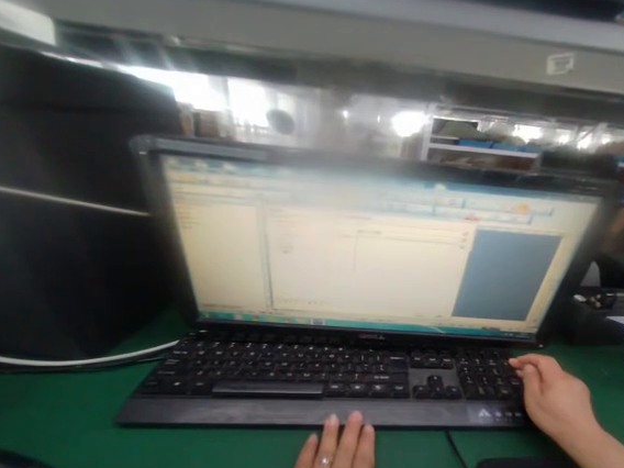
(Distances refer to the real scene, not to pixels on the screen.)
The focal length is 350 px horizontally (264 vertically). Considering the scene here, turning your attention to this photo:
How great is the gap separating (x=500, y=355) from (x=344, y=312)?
0.748 feet

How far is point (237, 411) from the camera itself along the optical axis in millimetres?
352

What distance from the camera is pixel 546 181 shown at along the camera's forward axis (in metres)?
0.30

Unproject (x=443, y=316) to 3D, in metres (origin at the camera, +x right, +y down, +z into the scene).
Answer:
(0.152, 0.127, 0.378)

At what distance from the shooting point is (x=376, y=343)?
0.43 meters

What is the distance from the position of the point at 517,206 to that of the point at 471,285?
0.556 ft

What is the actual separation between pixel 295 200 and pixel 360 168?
0.07 m

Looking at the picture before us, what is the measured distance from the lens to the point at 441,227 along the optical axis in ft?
1.12

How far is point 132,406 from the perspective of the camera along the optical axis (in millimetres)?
379

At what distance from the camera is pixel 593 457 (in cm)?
21.0

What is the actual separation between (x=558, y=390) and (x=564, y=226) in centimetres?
22.5

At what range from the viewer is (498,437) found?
0.29 m

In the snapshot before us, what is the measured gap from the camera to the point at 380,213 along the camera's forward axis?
35.1 centimetres

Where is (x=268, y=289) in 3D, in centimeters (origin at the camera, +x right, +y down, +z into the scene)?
(-4.8, 8.4, 41.3)

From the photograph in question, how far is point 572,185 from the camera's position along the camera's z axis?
0.30 m

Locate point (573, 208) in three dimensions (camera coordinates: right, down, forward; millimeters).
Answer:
(251, -39, 303)
